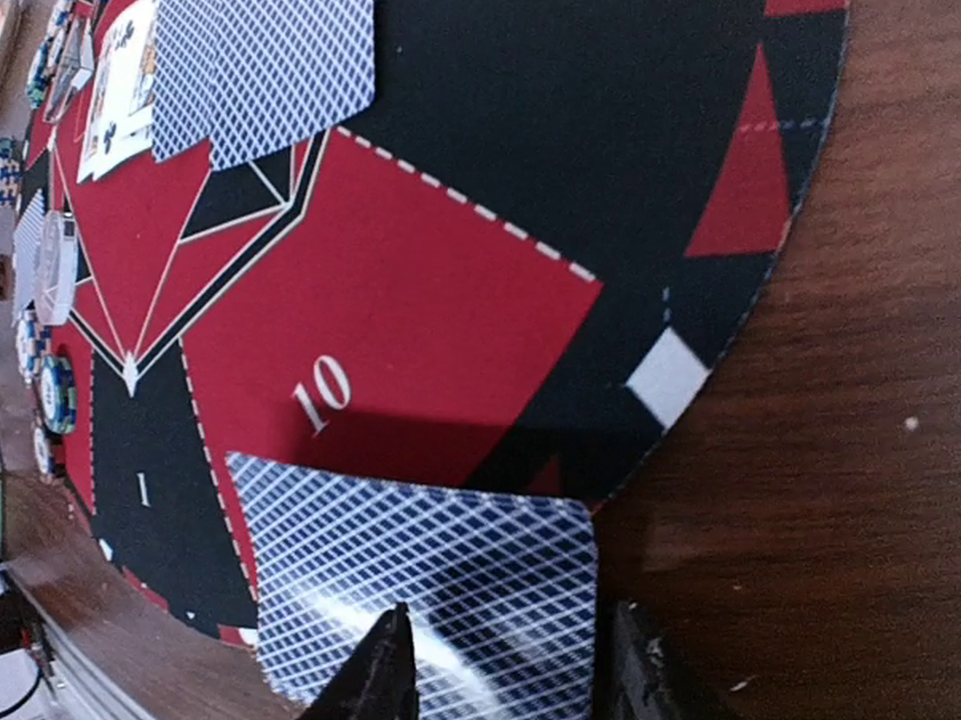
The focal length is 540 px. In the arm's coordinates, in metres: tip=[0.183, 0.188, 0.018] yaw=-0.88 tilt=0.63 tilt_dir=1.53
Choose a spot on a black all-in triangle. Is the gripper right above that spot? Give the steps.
Black all-in triangle: pixel (802, 42)
Spot straight below the gripper: (515, 634)
Offset right in the picture: about 0.053 m
Offset up in the picture: about 0.105 m
Picture right, in the arm's axes = (cos(yaw), sin(yaw)) = (cos(-0.88), sin(-0.88)) = (0.637, -0.771)
Picture up, in the arm's axes = (-sin(yaw), cos(yaw)) = (0.771, 0.637)
Move = offset right * picture right + offset up * picture up = 0.053 * (0.637, -0.771) + 0.105 * (0.771, 0.637) = (0.115, 0.026) m
New position = tip + move = (0.183, 0.188) + (0.115, 0.026) = (0.298, 0.214) m
Distance to move = sqrt(0.115^2 + 0.026^2) = 0.118 m
Lined up (within 0.02 m)? 0.118 >= 0.02, so no
